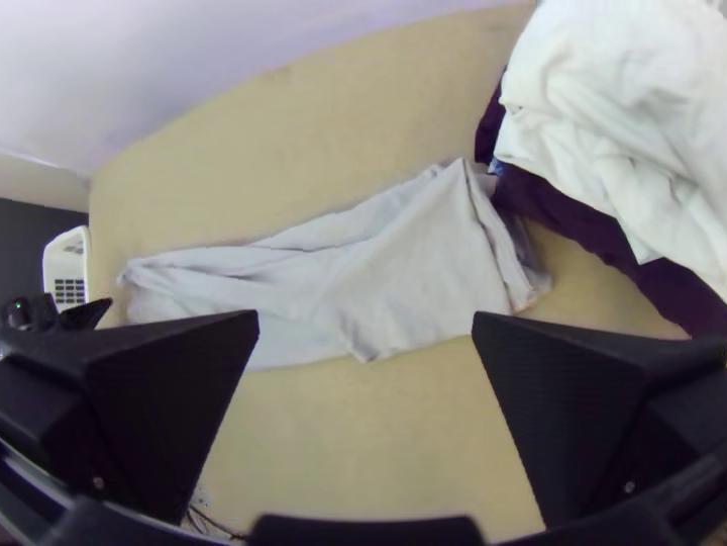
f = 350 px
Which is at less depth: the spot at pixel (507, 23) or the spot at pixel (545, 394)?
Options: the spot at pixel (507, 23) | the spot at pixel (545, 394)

the spot at pixel (545, 394)

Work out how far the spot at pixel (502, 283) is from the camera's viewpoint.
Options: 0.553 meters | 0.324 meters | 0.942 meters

0.324 meters

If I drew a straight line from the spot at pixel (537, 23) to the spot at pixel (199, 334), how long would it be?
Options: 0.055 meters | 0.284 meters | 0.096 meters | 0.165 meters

0.284 meters

